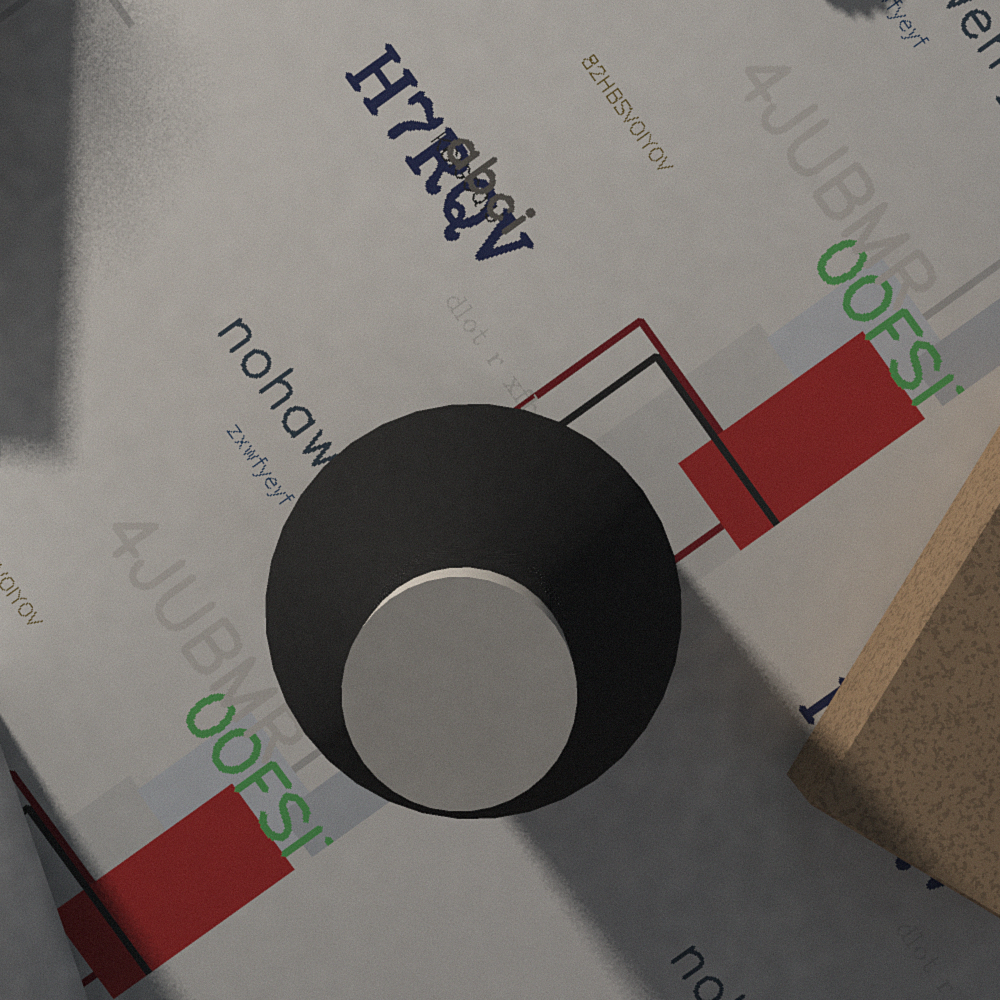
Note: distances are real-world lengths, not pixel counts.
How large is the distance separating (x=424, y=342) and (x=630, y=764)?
0.418ft

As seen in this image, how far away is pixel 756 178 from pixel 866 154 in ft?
0.10

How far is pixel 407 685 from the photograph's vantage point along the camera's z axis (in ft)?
0.87

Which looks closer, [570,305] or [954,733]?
[954,733]

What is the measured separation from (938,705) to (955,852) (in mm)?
37

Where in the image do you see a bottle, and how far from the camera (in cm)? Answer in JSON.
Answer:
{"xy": [469, 627], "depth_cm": 26.6}

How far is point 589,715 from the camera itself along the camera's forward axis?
351mm

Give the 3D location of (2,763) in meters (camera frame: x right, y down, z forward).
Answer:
(-0.134, 0.071, 0.565)

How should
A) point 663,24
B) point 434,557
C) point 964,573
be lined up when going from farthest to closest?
point 663,24
point 964,573
point 434,557

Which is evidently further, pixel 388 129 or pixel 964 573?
pixel 388 129

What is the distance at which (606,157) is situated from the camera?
0.56 meters

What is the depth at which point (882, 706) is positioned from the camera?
1.710 feet

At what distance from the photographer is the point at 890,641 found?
1.776 ft

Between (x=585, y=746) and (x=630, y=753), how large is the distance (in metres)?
0.21

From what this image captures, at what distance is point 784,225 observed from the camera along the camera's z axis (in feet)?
1.85

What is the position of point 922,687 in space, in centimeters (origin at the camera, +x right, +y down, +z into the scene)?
(10.5, 4.7, 52.1)

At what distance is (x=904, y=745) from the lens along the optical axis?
1.711 ft

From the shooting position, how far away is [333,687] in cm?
35.2
